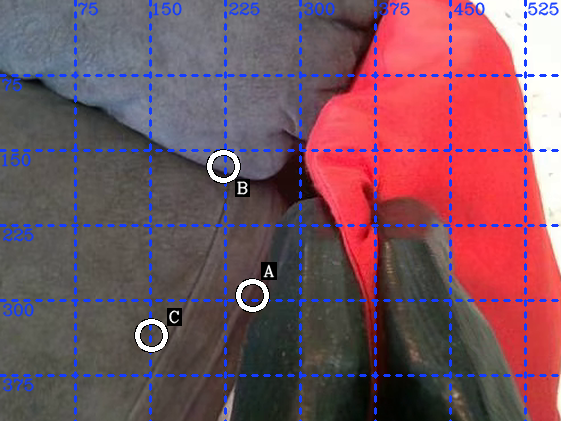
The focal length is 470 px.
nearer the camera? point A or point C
Point C
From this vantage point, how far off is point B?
28.6 centimeters
